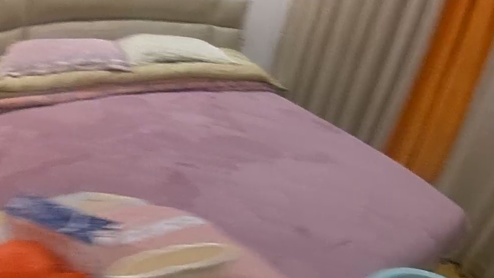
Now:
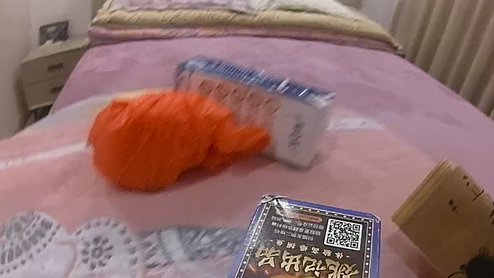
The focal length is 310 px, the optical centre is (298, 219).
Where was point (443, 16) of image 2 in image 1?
[322, 46]
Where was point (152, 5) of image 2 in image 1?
[35, 69]
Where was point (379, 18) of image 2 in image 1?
[260, 53]
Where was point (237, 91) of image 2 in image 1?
[45, 233]
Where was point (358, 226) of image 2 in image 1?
out of view
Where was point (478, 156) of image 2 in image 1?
[350, 193]
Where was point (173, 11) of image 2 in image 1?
[55, 74]
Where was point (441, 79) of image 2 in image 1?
[323, 110]
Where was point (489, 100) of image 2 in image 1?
[372, 124]
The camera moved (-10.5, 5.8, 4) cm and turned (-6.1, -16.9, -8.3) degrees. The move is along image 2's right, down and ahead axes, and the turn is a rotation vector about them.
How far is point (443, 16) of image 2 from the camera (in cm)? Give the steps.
In image 1: (322, 46)
Lens distortion: too large to triangulate
Depth ≈ 174.3 cm
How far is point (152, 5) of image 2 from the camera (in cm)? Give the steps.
In image 1: (35, 69)
Lens distortion: too large to triangulate
Depth ≈ 105.0 cm
